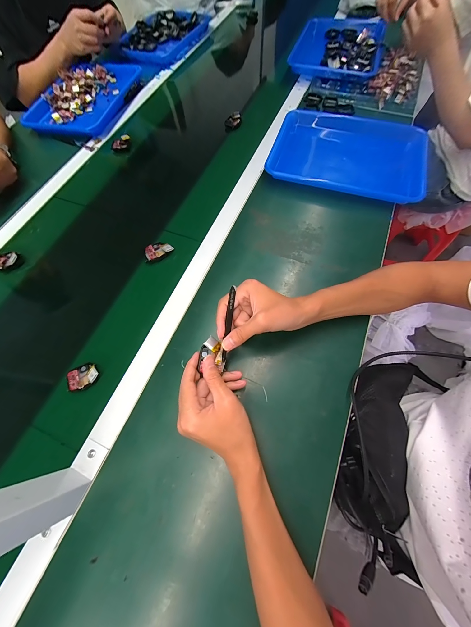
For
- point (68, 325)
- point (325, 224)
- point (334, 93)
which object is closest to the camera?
point (325, 224)

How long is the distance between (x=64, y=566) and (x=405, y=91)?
1.179 metres

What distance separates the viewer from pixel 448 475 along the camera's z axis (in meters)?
0.296

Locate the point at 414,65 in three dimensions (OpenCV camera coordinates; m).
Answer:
(0.527, -0.734, 0.681)

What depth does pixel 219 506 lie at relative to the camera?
0.306 metres

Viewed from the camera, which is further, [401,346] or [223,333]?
[401,346]

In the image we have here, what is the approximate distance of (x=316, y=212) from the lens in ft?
1.629

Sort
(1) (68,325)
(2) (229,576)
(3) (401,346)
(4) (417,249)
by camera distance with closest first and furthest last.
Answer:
(2) (229,576)
(3) (401,346)
(1) (68,325)
(4) (417,249)

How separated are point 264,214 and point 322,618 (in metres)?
0.580

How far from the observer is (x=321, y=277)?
17.03 inches

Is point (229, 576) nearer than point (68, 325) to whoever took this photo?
Yes

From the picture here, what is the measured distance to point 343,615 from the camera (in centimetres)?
75.2

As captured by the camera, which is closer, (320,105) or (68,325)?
(320,105)

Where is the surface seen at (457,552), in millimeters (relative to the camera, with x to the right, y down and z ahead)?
(220, 237, 233)

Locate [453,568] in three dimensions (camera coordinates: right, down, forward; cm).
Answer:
(20.7, 24.2, 22.4)

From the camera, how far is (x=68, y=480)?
0.296m

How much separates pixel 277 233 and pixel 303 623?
0.523 meters

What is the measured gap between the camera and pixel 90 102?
26.52 inches

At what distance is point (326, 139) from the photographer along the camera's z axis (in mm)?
598

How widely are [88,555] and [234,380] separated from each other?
27.9cm

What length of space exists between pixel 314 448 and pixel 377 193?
49.4cm

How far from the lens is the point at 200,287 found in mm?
427
